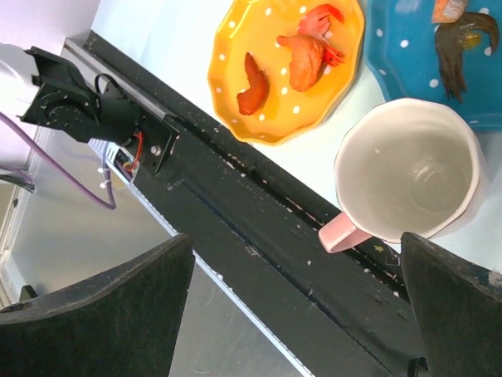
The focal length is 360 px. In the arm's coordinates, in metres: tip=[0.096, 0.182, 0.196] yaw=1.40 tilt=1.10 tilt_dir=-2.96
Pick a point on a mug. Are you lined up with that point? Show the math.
Mug: at (410, 176)
Where the gripper would land, going straight down: (367, 240)
Gap right in the picture ≈ -0.001 m
Gap up in the picture ≈ 0.051 m
Picture right, in the arm's axes = (cos(yaw), sin(yaw)) = (cos(1.40), sin(1.40)) = (0.170, 0.985)
Picture up, in the arm's axes = (-sin(yaw), cos(yaw)) = (-0.985, 0.170)
Move = gap right × picture right + gap up × picture up = -0.001 × (0.170, 0.985) + 0.051 × (-0.985, 0.170) = (-0.050, 0.008) m
Goal = tip + move = (0.096, 0.182) + (-0.050, 0.008) = (0.046, 0.190) m
Length of the move = √((-0.050)² + 0.008²) = 0.051 m
Lined up (within 0.02 m)? 0.051 ≥ 0.02, so no
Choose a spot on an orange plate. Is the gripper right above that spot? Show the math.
Orange plate: at (259, 20)
Where the gripper would land, going straight down: (367, 240)
Gap right in the picture ≈ -0.167 m
Gap up in the picture ≈ 0.247 m
Picture right, in the arm's axes = (cos(yaw), sin(yaw)) = (cos(1.40), sin(1.40)) = (0.170, 0.985)
Picture up, in the arm's axes = (-sin(yaw), cos(yaw)) = (-0.985, 0.170)
Move = gap right × picture right + gap up × picture up = -0.167 × (0.170, 0.985) + 0.247 × (-0.985, 0.170) = (-0.272, -0.123) m
Goal = tip + move = (0.096, 0.182) + (-0.272, -0.123) = (-0.176, 0.059) m
Length of the move = √((-0.272)² + (-0.123)²) = 0.299 m
Lined up (within 0.02 m)? 0.299 ≥ 0.02, so no
